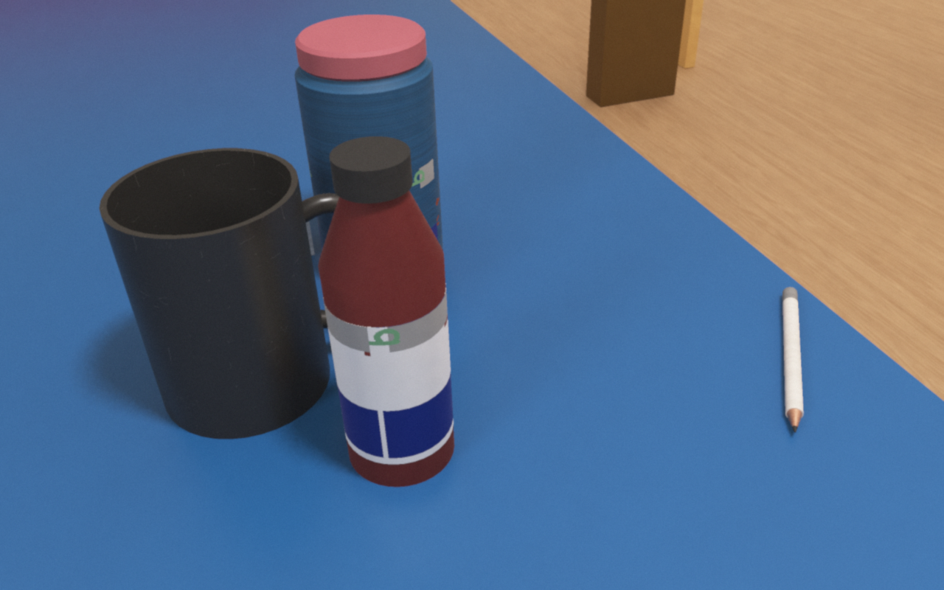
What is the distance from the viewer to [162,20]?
98.0cm

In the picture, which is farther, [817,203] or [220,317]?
[817,203]

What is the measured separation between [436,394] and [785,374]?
0.620 feet

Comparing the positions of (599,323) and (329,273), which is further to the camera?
(599,323)

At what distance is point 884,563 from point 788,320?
6.05 inches

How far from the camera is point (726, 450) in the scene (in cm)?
38.0

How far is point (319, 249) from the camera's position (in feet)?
1.762

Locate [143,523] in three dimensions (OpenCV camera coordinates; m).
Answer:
(-0.144, 0.100, 0.354)

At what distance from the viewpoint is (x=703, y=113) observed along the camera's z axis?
2.420 metres

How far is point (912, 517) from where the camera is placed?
13.61 inches

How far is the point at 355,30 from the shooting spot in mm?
439

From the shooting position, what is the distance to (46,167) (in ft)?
2.136

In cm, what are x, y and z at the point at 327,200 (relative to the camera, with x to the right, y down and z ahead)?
(-7.0, -4.5, 38.7)

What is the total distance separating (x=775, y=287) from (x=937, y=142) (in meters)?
2.084

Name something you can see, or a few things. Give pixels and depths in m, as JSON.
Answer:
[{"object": "mug", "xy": [223, 287], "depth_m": 0.346}]

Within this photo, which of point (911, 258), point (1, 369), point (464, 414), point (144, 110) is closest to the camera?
point (464, 414)

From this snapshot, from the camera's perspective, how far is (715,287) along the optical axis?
0.489 m

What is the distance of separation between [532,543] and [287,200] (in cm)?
18.1
